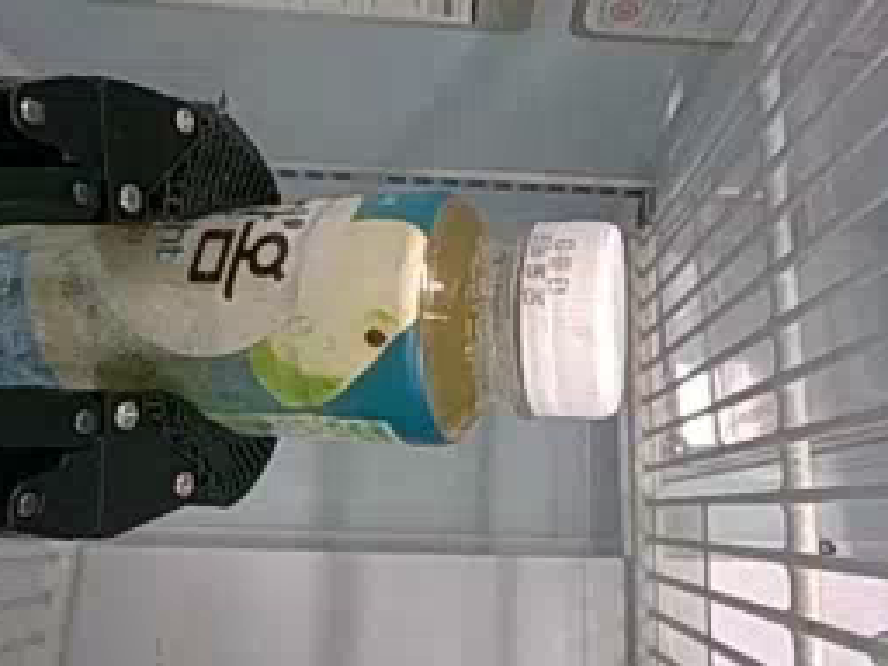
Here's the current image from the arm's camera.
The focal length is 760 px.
[request] If the picture were rotated 90 degrees clockwise, would the bottle at pixel [338, 317] appear above or below the white cap at pixel [570, 275]?
(A) above (B) below
[reply] (A) above
[request] If one person said the bottle at pixel [338, 317] is left of the white cap at pixel [570, 275] and another said the white cap at pixel [570, 275] is left of the bottle at pixel [338, 317], which claim would be wrong, the first claim or the second claim?
(A) the first claim (B) the second claim
[reply] (B) the second claim
